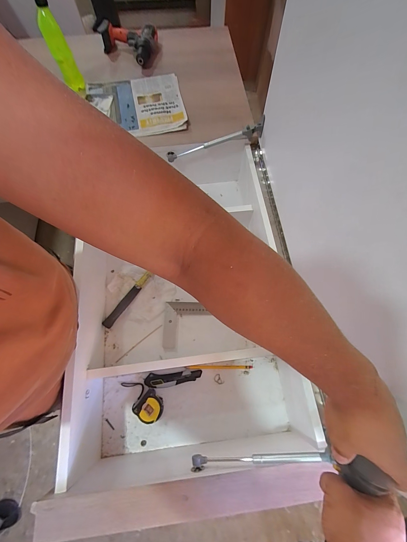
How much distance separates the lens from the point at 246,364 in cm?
67.1

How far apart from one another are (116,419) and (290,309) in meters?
0.63

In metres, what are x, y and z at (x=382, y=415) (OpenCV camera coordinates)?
(0.177, 0.143, 0.234)

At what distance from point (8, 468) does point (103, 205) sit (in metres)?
1.54

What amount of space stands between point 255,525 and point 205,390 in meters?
0.90

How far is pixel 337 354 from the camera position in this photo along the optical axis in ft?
0.73

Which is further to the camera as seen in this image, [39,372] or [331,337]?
[39,372]

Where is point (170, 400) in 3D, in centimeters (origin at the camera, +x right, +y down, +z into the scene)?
(-8.8, 34.6, 63.4)

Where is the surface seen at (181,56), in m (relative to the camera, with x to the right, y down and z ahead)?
(-0.082, -0.802, 0.885)

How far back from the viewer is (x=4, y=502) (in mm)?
1007

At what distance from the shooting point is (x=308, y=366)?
0.23 meters

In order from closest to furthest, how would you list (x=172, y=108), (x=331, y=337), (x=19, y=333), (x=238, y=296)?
(x=238, y=296), (x=331, y=337), (x=19, y=333), (x=172, y=108)

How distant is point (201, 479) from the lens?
0.45m

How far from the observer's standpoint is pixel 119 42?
0.87m

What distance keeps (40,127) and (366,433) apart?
37.2 centimetres

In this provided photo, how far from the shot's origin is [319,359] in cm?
22.1

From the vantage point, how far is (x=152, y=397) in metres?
0.62

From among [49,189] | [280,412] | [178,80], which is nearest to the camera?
[49,189]

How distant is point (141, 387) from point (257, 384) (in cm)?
31.8

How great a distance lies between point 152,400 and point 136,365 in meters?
0.11

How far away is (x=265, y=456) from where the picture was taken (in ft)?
1.46

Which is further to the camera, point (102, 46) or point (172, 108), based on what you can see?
point (102, 46)

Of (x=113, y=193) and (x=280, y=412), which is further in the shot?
(x=280, y=412)
